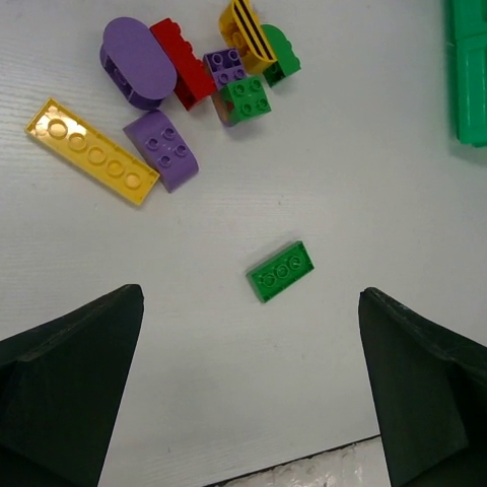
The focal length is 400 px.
(1) For the green brick seen at (290, 264) to reach the red lego seen at (196, 85), which vertical direction in the image does it need to move?
Solution: Up.
(2) Tell me whether the red lego seen at (196, 85) is left or right of the yellow lego seen at (56, 126) in the image.
Solution: Right.
(3) Relative to the gripper, is the green brick seen at (290, 264) on the right?
Solution: Yes.
